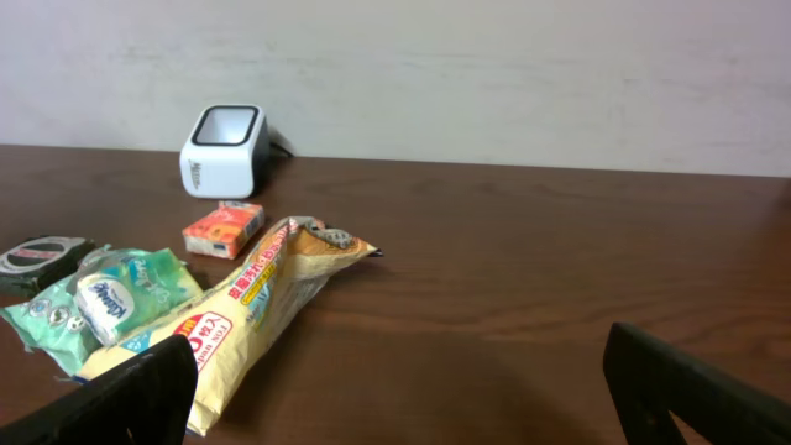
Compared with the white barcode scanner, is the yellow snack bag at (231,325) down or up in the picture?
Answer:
Down.
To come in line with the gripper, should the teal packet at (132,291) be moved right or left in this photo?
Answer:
Right.
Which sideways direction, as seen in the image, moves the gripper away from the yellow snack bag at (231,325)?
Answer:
Right.
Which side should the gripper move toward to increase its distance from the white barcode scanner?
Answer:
Right.
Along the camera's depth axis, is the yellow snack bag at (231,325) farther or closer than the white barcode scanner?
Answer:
Closer.
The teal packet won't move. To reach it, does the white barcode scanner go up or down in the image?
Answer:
Down.
